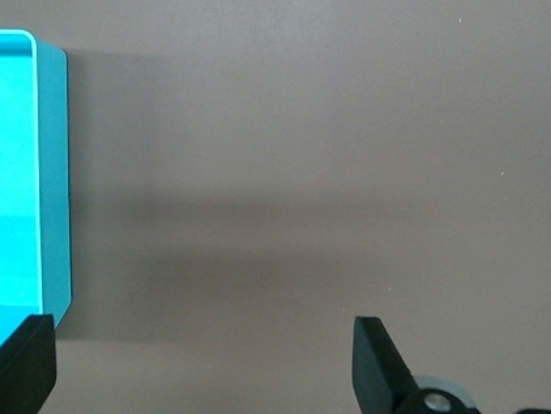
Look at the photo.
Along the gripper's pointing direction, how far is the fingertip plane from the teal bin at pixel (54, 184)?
Around 35.3 cm.

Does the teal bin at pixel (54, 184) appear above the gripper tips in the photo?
Yep.

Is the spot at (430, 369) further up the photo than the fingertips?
Nope.

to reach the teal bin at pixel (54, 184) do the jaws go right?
Nope.

